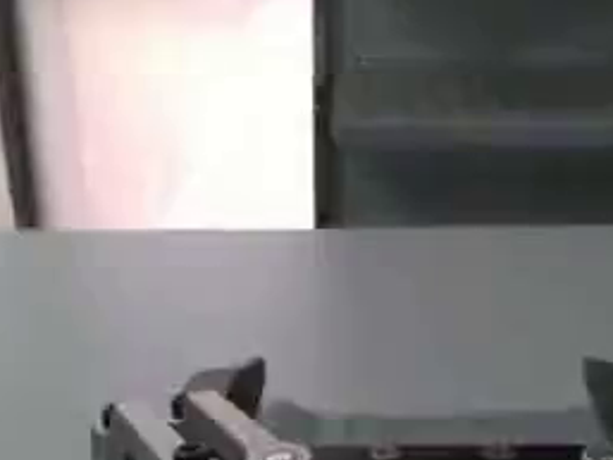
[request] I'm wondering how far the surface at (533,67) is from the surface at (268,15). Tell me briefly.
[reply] Around 0.57 m, point to point.
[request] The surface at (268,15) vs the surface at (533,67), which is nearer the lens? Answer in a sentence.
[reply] The surface at (533,67) is nearer the lens.
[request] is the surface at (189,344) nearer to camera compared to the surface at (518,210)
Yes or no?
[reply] yes
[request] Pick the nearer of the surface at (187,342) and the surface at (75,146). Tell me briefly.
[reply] Going with the surface at (187,342).
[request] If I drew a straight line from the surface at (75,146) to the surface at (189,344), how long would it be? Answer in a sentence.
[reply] That's roughly 1.42 m.
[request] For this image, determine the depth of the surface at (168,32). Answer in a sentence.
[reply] I'd estimate 1.70 m.
